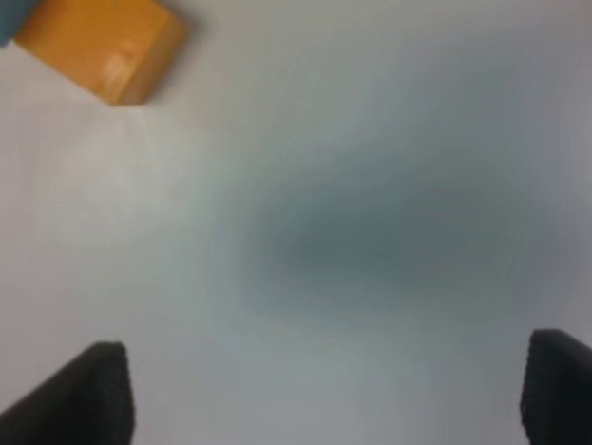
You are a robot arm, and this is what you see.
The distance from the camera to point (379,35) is 9.7 inches.
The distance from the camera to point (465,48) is 9.8 inches.
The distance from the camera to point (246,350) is 10.3 inches.
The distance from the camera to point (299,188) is 10.0 inches.
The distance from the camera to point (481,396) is 10.7 inches.
